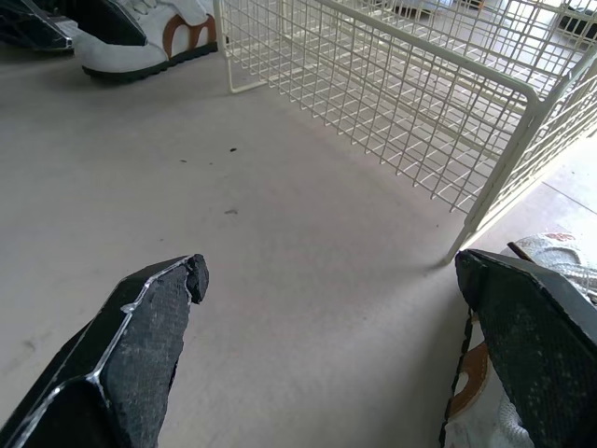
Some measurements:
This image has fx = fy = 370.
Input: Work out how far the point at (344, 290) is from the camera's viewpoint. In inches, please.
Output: Around 7.6 inches.
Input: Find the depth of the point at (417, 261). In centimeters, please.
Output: I'd estimate 20.6 centimeters.
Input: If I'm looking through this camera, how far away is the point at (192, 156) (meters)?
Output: Estimated at 0.263 meters.
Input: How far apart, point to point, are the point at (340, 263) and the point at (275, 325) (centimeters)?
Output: roughly 5.2 centimeters
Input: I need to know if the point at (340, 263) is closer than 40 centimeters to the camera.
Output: yes
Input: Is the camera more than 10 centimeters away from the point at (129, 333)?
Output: no
